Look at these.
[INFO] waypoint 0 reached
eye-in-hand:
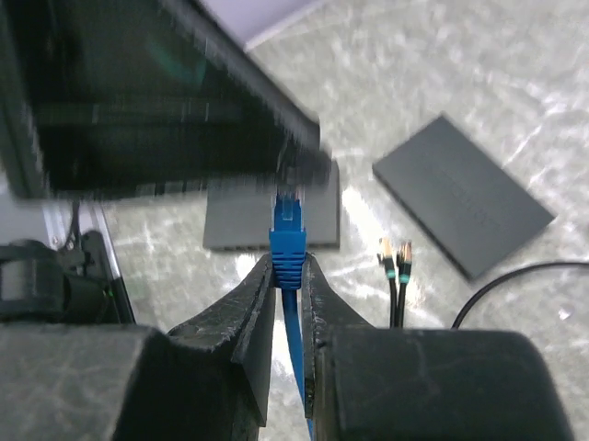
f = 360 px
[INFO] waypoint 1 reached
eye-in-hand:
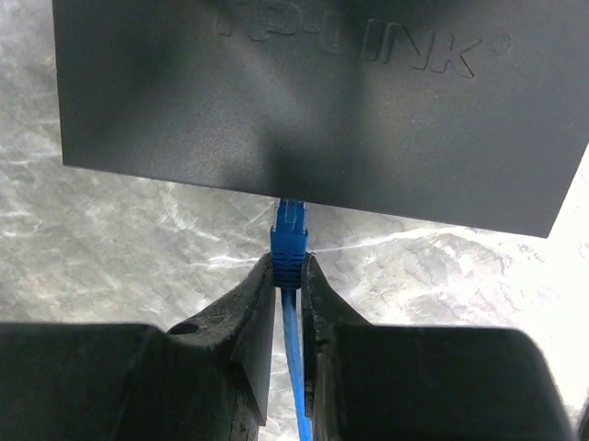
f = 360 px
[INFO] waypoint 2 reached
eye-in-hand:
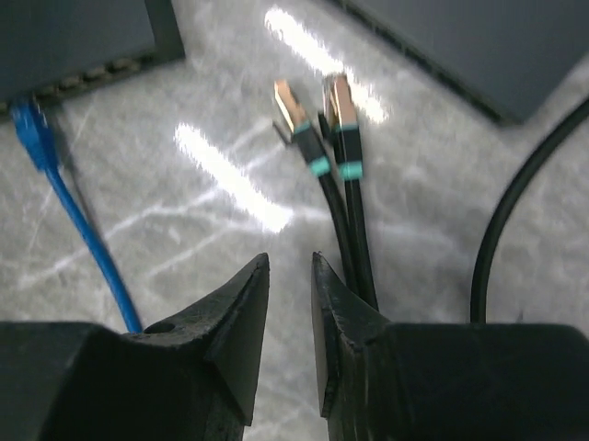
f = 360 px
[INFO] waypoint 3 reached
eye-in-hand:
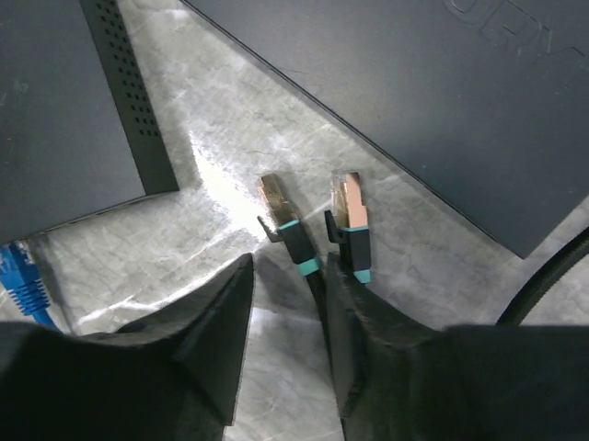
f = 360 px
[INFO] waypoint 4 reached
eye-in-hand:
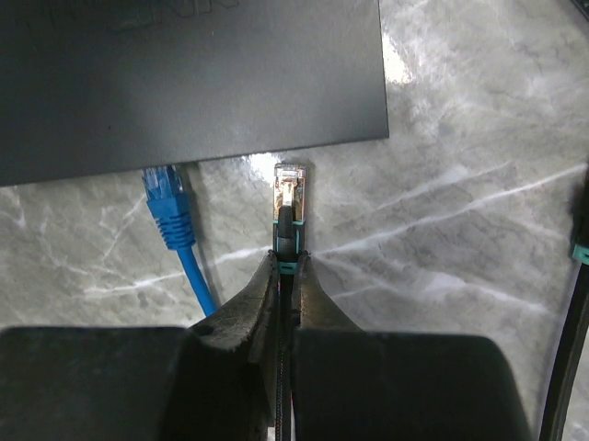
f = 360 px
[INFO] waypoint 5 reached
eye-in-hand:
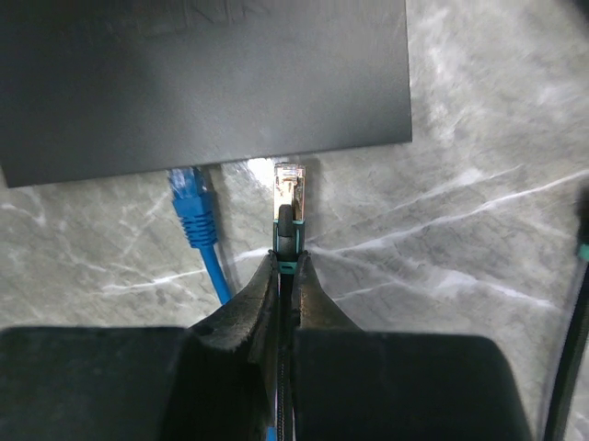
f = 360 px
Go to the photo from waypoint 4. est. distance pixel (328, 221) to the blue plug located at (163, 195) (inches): 2.5
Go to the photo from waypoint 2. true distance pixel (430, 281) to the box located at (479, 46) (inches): 3.9
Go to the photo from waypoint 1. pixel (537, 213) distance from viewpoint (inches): 4.7
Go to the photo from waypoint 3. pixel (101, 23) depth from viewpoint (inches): 5.4
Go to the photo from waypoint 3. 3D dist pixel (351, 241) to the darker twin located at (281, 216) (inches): 1.2
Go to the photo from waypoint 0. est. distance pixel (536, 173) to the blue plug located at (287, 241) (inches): 14.4
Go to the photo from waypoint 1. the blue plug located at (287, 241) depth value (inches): 5.1
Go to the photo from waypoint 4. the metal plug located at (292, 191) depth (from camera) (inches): 5.4
